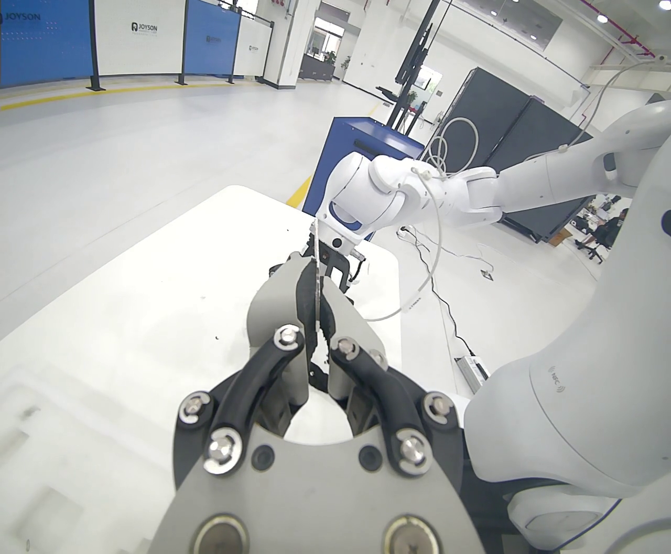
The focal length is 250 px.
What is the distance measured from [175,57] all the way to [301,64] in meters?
3.528

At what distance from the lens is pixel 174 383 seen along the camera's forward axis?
0.344 m

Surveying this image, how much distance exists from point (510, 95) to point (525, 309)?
2681mm

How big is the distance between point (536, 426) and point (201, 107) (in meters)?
4.119

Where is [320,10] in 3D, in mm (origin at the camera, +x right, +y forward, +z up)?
(-11, 5383, 6233)

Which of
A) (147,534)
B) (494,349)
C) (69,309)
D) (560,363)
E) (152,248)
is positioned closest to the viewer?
(147,534)

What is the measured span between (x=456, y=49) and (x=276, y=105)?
4255mm

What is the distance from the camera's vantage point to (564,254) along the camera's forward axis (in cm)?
382.2

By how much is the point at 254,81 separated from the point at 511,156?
5.066m

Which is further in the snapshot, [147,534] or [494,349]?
[494,349]

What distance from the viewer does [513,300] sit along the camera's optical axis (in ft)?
7.262

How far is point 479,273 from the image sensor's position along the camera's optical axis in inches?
93.07

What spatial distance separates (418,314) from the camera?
1.629m

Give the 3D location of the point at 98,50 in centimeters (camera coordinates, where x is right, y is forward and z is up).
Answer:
(-231.3, 229.0, 239.0)

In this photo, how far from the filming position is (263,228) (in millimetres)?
685

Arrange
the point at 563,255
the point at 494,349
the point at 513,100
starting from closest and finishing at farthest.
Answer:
the point at 494,349
the point at 513,100
the point at 563,255

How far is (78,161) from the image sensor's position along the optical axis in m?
1.571

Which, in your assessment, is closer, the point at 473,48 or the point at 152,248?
the point at 152,248

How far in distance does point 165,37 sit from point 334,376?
4722 mm

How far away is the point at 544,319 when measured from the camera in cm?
216.4

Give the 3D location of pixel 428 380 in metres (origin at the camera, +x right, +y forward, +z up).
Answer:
(0.557, 1.275, -0.513)

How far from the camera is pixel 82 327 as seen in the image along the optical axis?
0.349 metres

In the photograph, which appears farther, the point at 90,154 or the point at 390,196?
the point at 90,154
